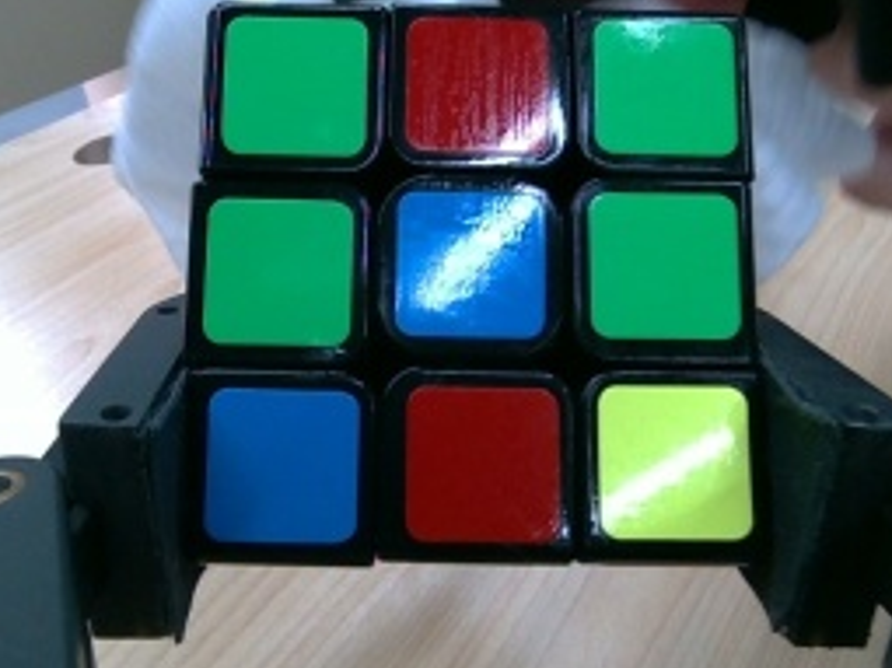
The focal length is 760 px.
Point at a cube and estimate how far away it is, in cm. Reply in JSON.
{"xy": [477, 281], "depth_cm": 8.2}
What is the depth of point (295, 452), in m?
0.081
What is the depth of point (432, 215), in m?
0.082
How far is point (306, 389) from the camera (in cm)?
8.2
